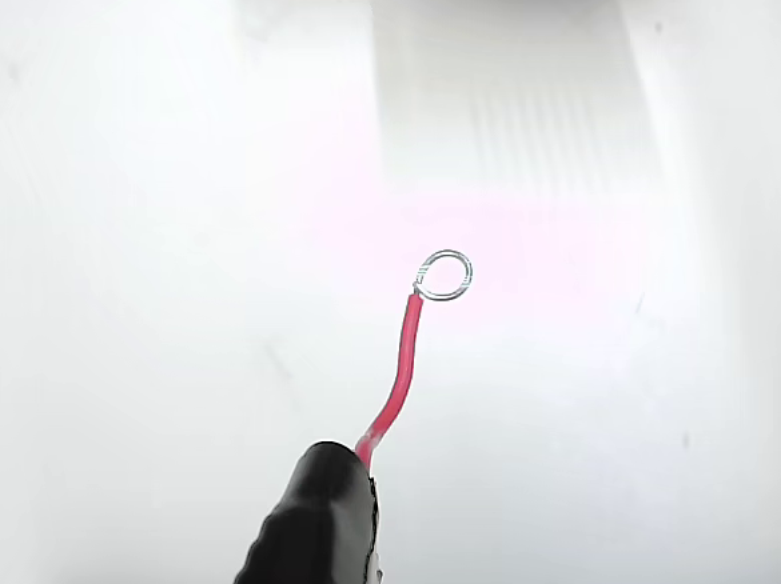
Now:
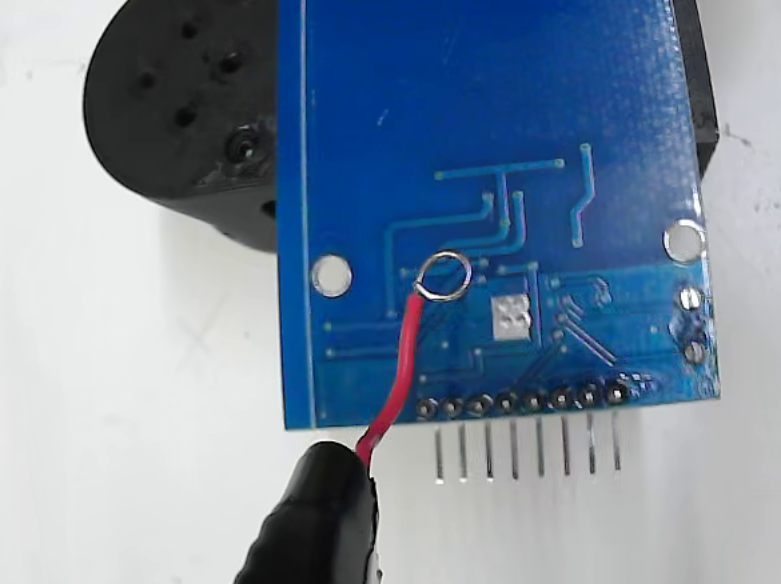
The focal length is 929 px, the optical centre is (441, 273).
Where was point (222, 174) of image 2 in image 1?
out of view
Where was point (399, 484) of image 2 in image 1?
[435, 136]
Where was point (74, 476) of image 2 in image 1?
[112, 160]
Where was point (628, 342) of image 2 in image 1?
out of view
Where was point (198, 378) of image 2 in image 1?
[255, 72]
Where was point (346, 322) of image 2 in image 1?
out of view
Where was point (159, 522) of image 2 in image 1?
[196, 185]
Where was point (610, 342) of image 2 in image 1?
out of view
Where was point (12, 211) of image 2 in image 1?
out of view
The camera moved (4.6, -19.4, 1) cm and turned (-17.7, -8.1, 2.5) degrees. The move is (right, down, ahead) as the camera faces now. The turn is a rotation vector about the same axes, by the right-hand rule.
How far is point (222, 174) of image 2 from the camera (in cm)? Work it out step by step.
Match in image 1: out of view, so can't triangulate
Depth by eye ≈ 19.9 cm
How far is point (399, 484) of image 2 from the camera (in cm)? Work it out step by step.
Match in image 1: (435, 136)
Lens distortion: small
Corrected for the turn = (435, 136) rotated by (17.7, 8.1, -2.5) degrees = (561, -188)
Parallax in y = -188 − 484 = -672 px
Pixels from centre = -188 − 273 = -461 px
Depth = (focal length × move down − pixels from centre × move ahead) ÷ parallax = (929 × (-19.4) − (-461) × 1) ÷ (-672) = (-18022.6 − (-461)) ÷ (-672) = -17561.6 ÷ (-672) = 26.1 cm
